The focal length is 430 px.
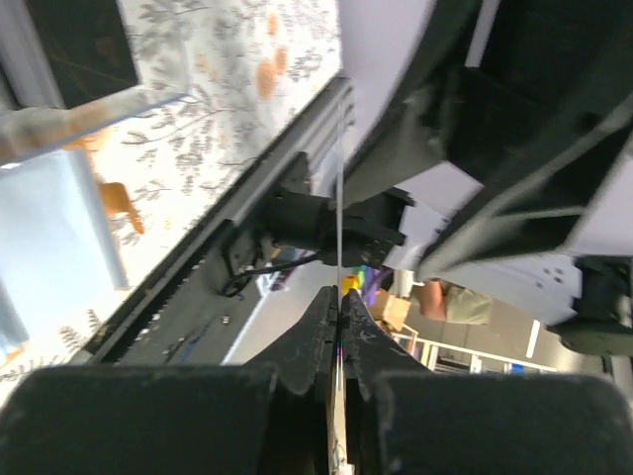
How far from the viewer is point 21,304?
226mm

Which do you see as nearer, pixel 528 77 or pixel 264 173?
pixel 528 77

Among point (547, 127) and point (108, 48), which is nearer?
point (547, 127)

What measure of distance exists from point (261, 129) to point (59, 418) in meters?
0.44

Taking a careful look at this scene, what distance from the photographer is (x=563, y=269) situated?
0.41 m

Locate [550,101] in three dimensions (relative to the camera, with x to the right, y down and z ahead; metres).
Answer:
(0.086, -0.050, 0.151)

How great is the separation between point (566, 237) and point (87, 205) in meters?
0.24

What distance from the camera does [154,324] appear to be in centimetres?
34.1

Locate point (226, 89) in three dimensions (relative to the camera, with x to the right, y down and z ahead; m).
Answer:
(-0.079, -0.131, 0.384)

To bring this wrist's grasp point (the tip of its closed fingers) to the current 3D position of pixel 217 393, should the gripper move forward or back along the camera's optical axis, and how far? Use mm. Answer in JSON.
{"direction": "back", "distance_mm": 115}

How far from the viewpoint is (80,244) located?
0.817 ft

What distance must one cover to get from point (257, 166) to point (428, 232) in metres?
0.19

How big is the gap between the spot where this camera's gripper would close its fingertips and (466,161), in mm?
101

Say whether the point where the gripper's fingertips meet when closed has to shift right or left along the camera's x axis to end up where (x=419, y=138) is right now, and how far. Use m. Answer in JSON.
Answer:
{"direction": "right", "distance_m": 0.040}

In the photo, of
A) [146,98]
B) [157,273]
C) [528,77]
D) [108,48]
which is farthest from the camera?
[157,273]

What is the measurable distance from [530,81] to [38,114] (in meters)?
0.24

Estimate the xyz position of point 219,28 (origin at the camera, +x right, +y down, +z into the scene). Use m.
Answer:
(-0.080, -0.174, 0.359)

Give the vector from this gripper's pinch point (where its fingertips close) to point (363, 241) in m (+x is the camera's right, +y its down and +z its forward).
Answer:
(0.039, -0.016, 0.265)

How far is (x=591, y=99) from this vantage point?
0.433 ft

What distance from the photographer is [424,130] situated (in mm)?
191

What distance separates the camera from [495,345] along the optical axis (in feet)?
13.80

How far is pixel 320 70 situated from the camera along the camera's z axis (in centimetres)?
57.3

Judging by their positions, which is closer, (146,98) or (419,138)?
(419,138)

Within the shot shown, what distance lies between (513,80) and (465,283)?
29.7 cm

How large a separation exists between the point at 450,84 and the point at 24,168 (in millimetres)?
205

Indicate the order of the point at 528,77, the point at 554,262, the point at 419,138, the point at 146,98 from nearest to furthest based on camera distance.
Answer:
the point at 528,77 → the point at 419,138 → the point at 146,98 → the point at 554,262

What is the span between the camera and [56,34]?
0.657 feet
